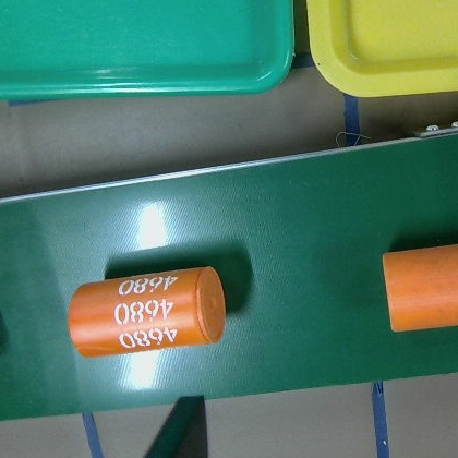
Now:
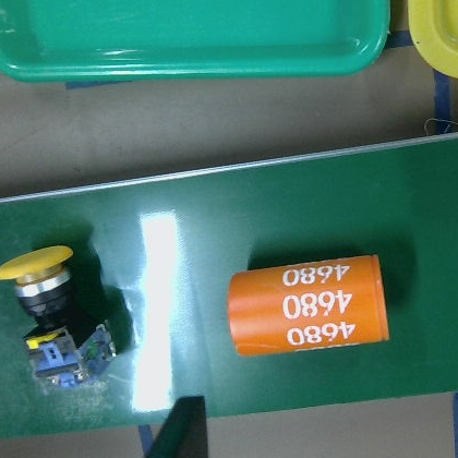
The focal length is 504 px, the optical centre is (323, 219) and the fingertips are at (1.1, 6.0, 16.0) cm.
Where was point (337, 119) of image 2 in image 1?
[254, 133]
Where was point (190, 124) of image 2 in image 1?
[121, 138]
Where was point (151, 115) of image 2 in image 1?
[86, 129]
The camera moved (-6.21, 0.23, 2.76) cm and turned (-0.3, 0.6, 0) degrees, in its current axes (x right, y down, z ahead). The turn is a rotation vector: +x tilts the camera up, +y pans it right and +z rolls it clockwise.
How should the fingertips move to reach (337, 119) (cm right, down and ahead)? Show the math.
In image 1: (254, 133)
Lens distortion: small
With the camera's turn undone = (254, 133) rotated by (0.3, -0.6, 0) degrees = (249, 130)
Parallax in x = 249 - 337 = -88 px
Pixels from centre = 249 - 323 = -74 px
Depth = (focal length × move right - pixels from centre × move ahead) / parallax = (504 × (-6.21) - (-74) × 2.76) / (-88) = (-3129.84 - (-204.24)) / (-88) = -2925.6 / (-88) = 33.2 cm
Right of the camera = (x - centre x) × depth / focal length = (337 - 323) × 33.2 / 504 = 0.9 cm
Down from the camera = (y - centre y) × depth / focal length = (119 - 219) × 33.2 / 504 = -6.6 cm
Offset = (right, down, depth) - fingertips = (0.9, -6.6, 33.2) - (1.1, 6.0, 16.0) = (-0.2, -12.6, 17.2) cm
Is that point where the fingertips would close? no
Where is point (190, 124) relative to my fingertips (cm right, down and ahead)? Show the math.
In image 1: (121, 138)
Lens distortion: small
With the camera's turn undone = (121, 138) rotated by (0.3, -0.6, 0) degrees = (115, 135)
Parallax in x = 115 - 190 = -75 px
Pixels from centre = 115 - 323 = -208 px
Depth = (focal length × move right - pixels from centre × move ahead) / parallax = (504 × (-6.21) - (-208) × 2.76) / (-75) = (-3129.84 - (-574.08)) / (-75) = -2555.76 / (-75) = 34.1 cm
Right of the camera = (x - centre x) × depth / focal length = (190 - 323) × 34.1 / 504 = -9.0 cm
Down from the camera = (y - centre y) × depth / focal length = (124 - 219) × 34.1 / 504 = -6.4 cm
Offset = (right, down, depth) - fingertips = (-9.0, -6.4, 34.1) - (1.1, 6.0, 16.0) = (-10.1, -12.4, 18.1) cm
Is that point where the fingertips would close? no
